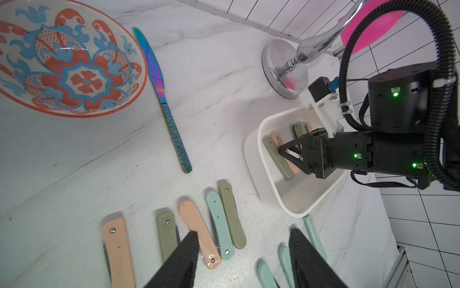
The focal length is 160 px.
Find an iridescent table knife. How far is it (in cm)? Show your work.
Position in the image: (161, 94)
Edge pixels: (139, 29), (189, 172)
Apparent size = √((189 - 139)² + (172 - 29)²) = 151 px
Actual size ≈ 22.3 cm
Distance from the camera = focal length × actual size / apparent size = 160 × 22.3 / 151 = 23.6 cm
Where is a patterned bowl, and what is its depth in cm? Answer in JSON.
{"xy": [67, 59], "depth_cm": 18.9}
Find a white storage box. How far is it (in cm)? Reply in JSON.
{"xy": [251, 149], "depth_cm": 26.9}
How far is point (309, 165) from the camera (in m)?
0.281
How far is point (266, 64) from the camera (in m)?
0.385
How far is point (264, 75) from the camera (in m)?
0.392
